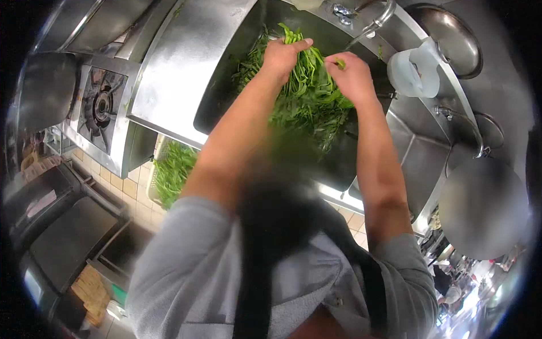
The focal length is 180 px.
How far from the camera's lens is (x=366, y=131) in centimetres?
29.0

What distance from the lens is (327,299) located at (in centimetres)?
14.4

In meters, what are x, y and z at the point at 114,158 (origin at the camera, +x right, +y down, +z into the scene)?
(-0.550, -0.042, 0.434)

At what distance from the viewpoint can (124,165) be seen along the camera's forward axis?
1.582 feet

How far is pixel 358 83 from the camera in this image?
0.909 feet

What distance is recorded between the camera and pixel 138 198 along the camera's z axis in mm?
1326

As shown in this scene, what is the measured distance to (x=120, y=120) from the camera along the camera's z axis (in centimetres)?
39.5

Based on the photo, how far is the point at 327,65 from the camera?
31.4cm

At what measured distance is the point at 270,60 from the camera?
11.34 inches

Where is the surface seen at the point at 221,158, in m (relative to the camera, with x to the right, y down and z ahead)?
(-0.077, -0.016, 0.266)

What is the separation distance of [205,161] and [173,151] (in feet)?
1.457

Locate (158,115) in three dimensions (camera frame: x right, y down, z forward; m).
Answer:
(-0.317, -0.153, 0.407)

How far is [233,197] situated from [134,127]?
1.616 feet

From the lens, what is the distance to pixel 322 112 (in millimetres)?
693
